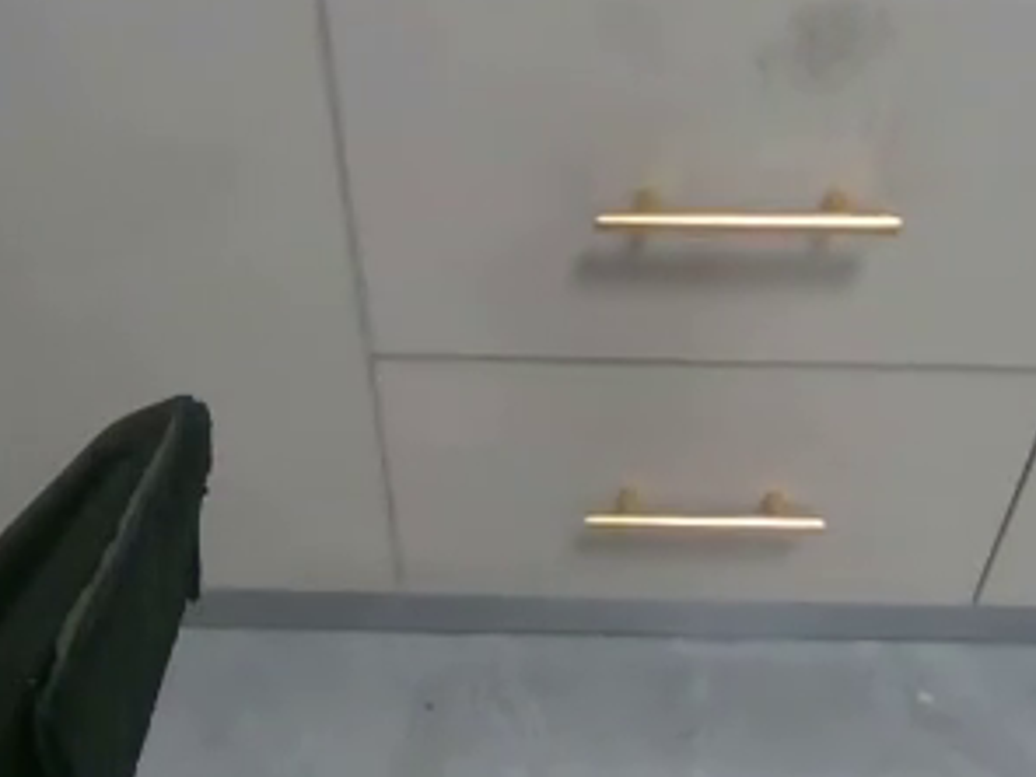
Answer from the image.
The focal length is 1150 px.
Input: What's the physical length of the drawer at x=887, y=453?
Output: 404mm
